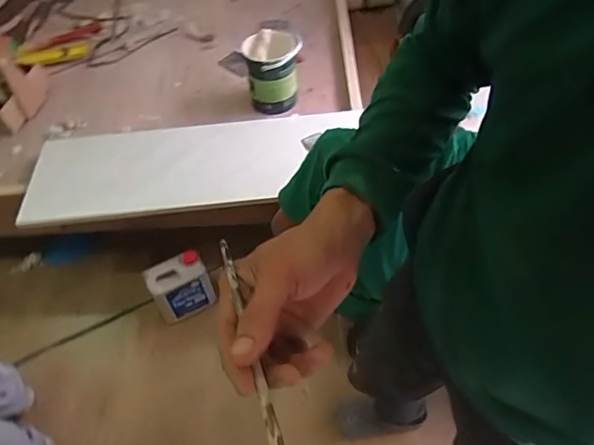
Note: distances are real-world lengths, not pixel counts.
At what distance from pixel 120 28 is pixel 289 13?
73.9 centimetres

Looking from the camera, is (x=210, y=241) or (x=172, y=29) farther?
(x=172, y=29)

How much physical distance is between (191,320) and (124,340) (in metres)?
0.224

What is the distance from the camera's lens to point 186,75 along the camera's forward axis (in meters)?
1.863

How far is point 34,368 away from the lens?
1498 mm

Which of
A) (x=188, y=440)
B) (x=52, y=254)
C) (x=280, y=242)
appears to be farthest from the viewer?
(x=52, y=254)

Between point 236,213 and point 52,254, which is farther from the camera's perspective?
point 52,254

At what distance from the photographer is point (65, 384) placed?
1489 mm

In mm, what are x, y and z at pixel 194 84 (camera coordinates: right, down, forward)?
(-383, -514, 1797)

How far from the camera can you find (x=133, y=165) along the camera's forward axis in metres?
1.416

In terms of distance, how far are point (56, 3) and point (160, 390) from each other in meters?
1.881

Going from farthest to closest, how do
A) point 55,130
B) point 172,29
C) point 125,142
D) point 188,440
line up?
point 172,29
point 55,130
point 125,142
point 188,440

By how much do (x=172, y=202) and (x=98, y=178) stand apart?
8.47 inches

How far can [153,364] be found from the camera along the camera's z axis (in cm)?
157.5

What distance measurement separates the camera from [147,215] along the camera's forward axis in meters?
1.370

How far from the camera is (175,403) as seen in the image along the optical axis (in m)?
1.411

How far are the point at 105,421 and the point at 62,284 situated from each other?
51.7cm

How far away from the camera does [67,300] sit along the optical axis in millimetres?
1643

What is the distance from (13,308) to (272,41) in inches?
46.97

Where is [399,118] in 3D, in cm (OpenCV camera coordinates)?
(8.8, -8.9, 41.2)

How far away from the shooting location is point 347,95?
174.7 cm

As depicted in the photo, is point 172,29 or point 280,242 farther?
point 172,29

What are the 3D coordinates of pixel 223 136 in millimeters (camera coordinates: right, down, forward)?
(-232, -271, 1520)
